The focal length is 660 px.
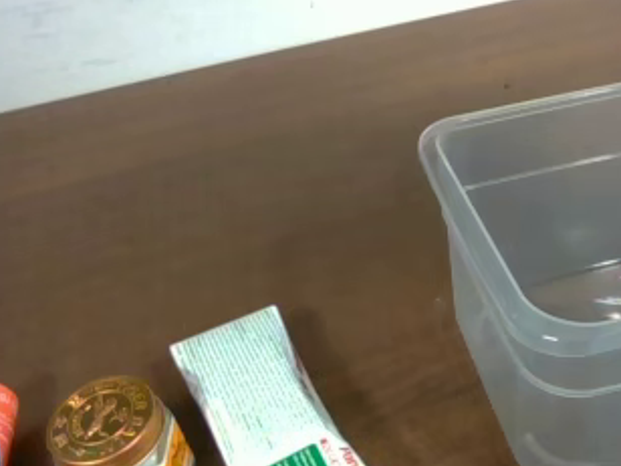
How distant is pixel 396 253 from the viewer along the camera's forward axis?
36.3cm

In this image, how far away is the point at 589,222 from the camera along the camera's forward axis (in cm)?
30.6

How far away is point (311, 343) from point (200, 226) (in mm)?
128

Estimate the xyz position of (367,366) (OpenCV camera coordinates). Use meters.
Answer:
(0.027, 0.062, 0.302)

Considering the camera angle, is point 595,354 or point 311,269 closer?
point 595,354

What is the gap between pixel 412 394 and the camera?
11.21 inches

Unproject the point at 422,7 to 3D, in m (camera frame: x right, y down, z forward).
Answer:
(0.106, -0.211, 0.621)

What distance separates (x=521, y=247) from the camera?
30.8 cm

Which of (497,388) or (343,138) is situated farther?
(343,138)

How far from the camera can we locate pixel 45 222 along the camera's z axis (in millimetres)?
444

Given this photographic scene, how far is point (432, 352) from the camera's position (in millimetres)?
302

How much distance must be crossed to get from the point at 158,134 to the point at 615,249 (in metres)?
0.344

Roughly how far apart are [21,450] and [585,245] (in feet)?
0.919

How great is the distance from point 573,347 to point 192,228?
0.918ft

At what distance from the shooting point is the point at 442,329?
31.1 centimetres

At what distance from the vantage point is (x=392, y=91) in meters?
0.517

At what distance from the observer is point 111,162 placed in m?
0.494

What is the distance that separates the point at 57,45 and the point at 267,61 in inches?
6.63

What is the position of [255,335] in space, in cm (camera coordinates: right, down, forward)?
(-2.3, 4.5, 28.8)

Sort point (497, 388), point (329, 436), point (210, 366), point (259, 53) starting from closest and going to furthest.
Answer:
1. point (329, 436)
2. point (497, 388)
3. point (210, 366)
4. point (259, 53)

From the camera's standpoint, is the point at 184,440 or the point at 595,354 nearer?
the point at 595,354

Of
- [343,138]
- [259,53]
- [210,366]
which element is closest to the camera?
[210,366]

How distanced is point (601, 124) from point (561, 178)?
0.029m
